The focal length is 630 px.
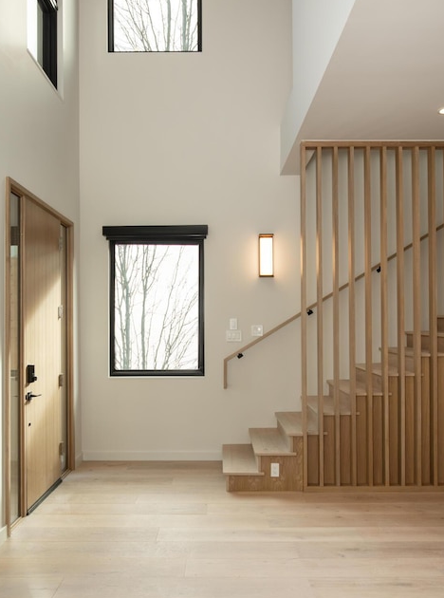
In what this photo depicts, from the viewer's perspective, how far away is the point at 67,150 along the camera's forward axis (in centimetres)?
558

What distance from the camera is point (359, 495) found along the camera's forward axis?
16.1 feet

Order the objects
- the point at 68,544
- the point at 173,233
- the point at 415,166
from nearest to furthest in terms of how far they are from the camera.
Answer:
the point at 68,544
the point at 415,166
the point at 173,233

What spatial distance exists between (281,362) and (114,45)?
348cm

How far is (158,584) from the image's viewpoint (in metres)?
3.35

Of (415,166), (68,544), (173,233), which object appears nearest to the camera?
(68,544)

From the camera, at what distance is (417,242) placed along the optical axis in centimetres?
490

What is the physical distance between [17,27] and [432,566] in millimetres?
4177

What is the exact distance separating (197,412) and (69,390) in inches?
47.5

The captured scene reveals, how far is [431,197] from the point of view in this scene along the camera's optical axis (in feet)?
16.6

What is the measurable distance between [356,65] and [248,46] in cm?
289

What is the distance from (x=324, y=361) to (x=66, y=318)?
7.84 feet

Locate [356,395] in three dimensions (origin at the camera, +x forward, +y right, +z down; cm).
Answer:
(505, 107, 76)

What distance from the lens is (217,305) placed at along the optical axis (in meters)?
6.00

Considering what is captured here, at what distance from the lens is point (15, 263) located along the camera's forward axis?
13.8ft

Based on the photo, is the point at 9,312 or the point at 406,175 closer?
the point at 9,312

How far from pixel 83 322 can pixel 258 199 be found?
2.04 metres

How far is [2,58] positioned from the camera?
151 inches

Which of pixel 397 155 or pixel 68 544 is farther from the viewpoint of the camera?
pixel 397 155

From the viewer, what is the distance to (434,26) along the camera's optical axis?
2.96 meters

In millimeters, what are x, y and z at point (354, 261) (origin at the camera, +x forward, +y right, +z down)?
(5275, 1103, -313)

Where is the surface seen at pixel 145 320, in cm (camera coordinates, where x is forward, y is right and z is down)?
(608, -73, 20)

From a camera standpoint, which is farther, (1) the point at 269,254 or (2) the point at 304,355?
(1) the point at 269,254
